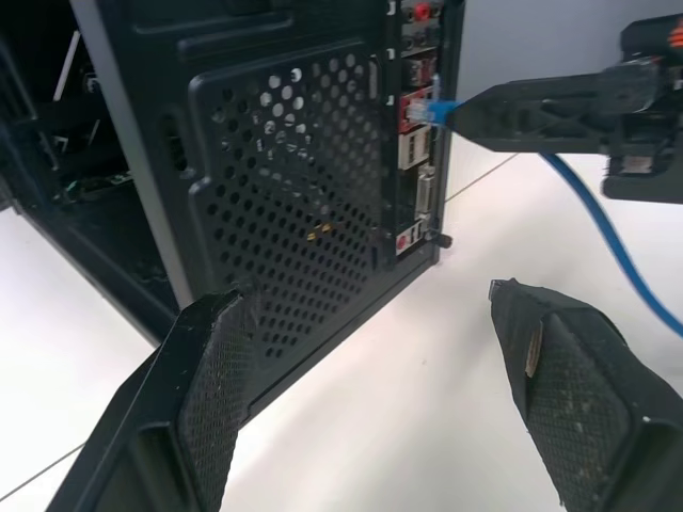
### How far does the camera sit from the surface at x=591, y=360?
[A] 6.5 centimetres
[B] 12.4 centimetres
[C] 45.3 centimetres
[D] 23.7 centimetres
A

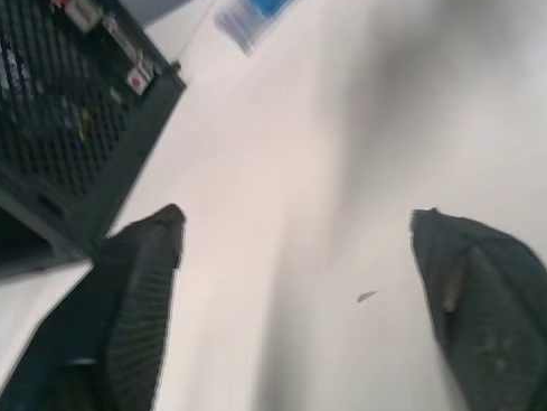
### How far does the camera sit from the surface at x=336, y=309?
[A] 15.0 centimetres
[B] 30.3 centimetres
A

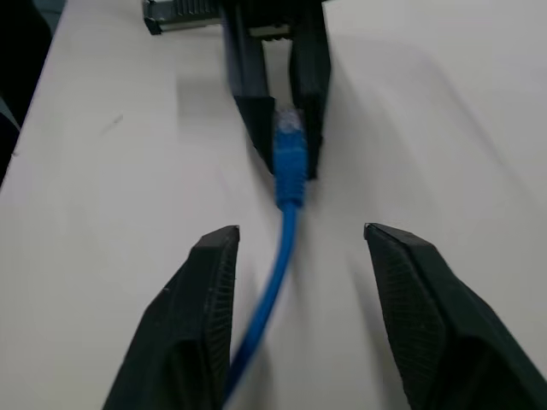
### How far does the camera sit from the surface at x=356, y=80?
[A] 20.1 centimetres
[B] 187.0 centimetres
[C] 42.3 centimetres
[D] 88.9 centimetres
A

